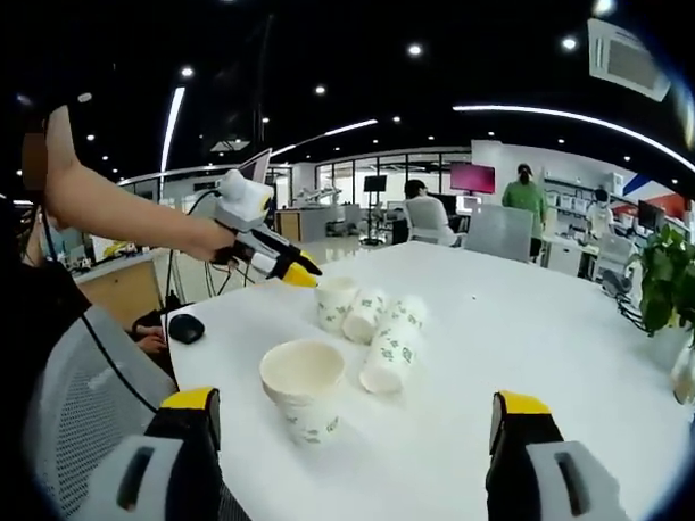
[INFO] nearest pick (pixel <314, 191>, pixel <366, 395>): pixel <366, 395>
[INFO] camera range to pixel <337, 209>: 5178 mm
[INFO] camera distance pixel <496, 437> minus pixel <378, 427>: -151 mm
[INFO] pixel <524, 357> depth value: 292 mm
